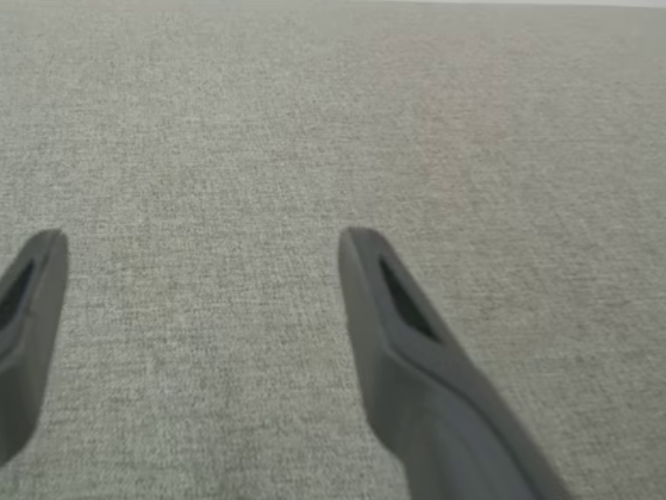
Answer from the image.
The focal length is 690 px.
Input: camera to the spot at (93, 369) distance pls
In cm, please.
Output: 16.9
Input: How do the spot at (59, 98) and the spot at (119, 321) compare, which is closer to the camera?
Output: spot at (119, 321)
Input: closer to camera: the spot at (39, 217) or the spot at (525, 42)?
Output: spot at (39, 217)
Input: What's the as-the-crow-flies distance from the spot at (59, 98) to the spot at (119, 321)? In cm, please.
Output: 12.0
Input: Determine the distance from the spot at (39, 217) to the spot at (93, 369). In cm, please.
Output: 6.0
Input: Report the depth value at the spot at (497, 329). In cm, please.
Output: 20.6
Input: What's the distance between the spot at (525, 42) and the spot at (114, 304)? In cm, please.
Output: 27.3
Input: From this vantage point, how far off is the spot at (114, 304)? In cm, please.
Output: 18.4
